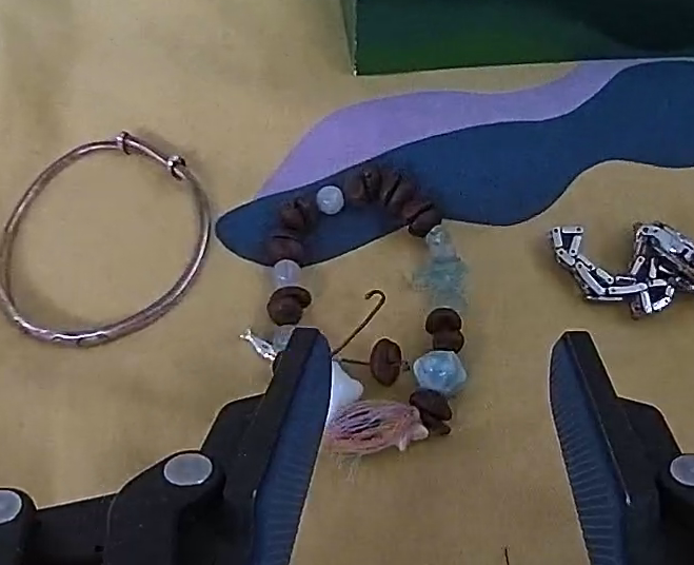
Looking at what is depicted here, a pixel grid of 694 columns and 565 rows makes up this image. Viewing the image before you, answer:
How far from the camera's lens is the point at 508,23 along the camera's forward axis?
0.613ft

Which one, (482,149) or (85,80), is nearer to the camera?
(482,149)

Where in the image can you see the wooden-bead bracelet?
(369, 289)

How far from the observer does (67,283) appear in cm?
17.1

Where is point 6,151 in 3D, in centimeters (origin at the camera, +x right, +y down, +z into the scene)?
(-11.4, -3.8, 19.2)

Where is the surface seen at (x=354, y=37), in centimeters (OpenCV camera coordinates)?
(0.1, -7.4, 18.8)

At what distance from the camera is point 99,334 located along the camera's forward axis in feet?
0.54

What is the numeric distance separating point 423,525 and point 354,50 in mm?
138

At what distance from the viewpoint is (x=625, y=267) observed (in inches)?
6.50

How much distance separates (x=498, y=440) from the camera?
14.6 cm

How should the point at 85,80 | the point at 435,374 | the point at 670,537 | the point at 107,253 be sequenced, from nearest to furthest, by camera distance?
the point at 670,537, the point at 435,374, the point at 107,253, the point at 85,80

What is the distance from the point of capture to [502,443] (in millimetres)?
145

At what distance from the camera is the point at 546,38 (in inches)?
7.62

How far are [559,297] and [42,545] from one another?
0.13 meters

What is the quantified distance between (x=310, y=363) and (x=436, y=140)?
0.10m

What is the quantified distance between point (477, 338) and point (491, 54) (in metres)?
0.10

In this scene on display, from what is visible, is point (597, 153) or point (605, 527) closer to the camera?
point (605, 527)

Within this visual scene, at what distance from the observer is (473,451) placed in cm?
14.4
